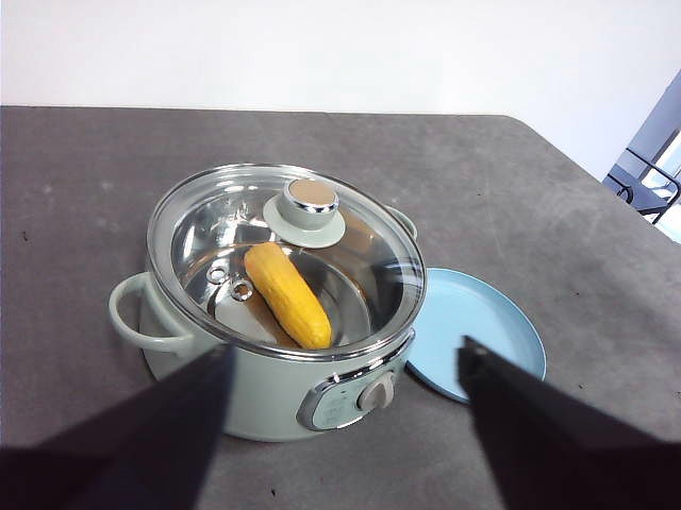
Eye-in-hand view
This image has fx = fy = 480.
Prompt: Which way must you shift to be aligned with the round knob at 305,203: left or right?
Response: Left.

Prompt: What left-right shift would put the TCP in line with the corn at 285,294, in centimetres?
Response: 5.9 centimetres left.

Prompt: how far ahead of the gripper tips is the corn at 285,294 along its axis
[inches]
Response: 11.8 inches.

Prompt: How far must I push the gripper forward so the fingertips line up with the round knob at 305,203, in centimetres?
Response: 25.5 centimetres.

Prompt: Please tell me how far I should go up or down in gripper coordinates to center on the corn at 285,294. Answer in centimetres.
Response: 12.3 centimetres down.

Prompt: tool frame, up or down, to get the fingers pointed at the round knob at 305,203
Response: Down.

